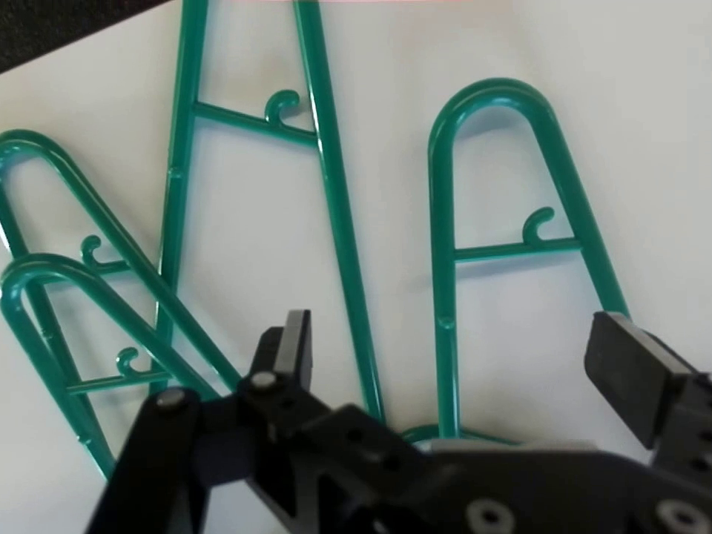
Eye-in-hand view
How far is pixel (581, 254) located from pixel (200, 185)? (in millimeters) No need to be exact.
155
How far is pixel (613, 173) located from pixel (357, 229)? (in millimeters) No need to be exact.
99
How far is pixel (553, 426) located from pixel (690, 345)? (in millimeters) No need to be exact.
67
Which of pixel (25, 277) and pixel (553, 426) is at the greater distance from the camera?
pixel (553, 426)
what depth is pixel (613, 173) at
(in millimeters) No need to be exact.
191
